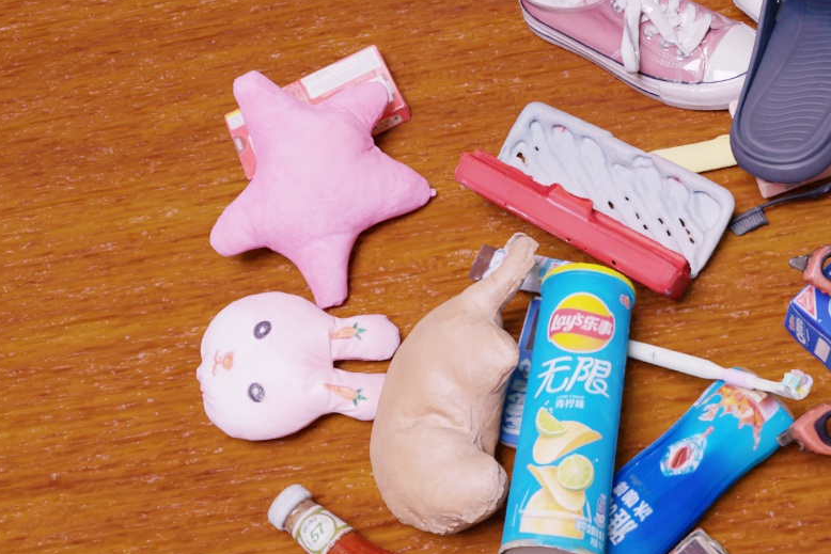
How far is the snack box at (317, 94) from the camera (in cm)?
87.6
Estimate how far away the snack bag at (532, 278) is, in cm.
78.8
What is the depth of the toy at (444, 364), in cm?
72.0
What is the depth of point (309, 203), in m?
0.78
